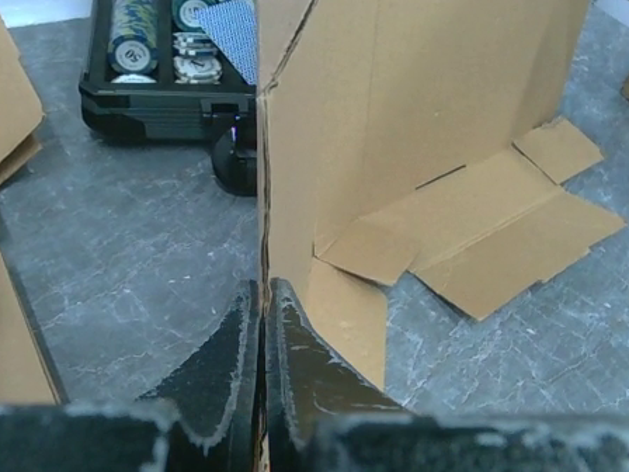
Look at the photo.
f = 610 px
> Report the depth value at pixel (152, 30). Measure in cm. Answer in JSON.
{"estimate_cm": 47.8}
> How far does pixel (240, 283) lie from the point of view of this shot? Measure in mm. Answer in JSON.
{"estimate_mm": 410}
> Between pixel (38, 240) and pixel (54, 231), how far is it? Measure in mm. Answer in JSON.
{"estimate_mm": 13}
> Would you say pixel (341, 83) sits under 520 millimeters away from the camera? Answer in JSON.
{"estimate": true}
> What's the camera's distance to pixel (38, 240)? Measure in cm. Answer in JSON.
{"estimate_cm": 40.2}
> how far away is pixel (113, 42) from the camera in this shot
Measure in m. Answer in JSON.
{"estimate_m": 0.461}
